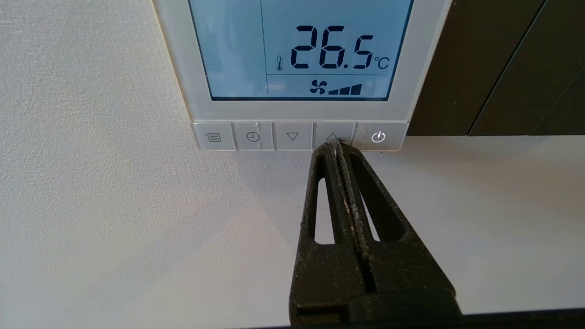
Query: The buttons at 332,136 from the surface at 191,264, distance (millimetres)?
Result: About 178 millimetres
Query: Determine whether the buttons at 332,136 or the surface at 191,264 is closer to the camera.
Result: The buttons at 332,136
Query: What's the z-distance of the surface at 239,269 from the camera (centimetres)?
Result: About 24.1 centimetres
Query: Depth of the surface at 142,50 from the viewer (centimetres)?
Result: About 11.7 centimetres
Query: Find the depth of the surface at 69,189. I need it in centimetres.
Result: About 17.1 centimetres
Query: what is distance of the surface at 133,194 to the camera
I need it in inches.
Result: About 6.9 inches
